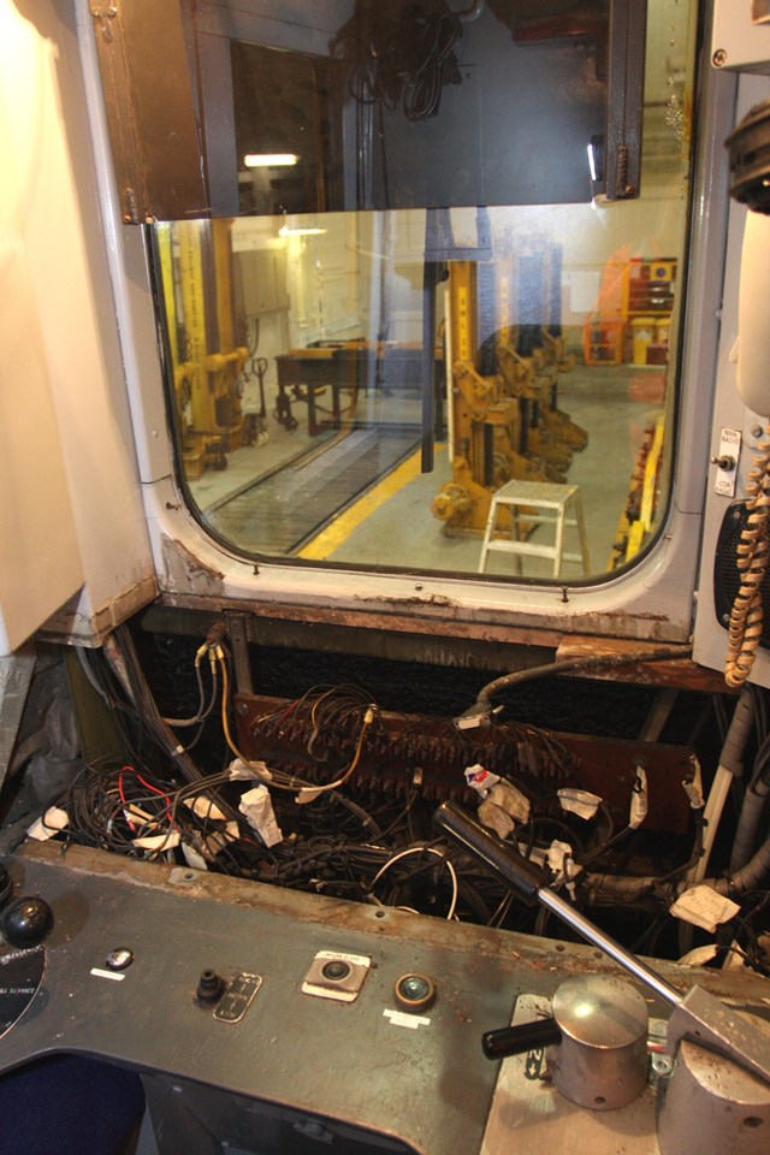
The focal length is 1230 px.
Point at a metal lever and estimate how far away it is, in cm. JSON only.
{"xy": [520, 1038], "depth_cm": 106.8}
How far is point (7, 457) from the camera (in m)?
1.237
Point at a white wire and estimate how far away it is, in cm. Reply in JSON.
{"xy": [422, 852], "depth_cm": 138.3}
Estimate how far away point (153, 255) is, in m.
1.372
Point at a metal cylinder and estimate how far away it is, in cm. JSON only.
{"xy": [599, 1042], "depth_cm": 107.0}
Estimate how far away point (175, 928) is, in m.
1.280
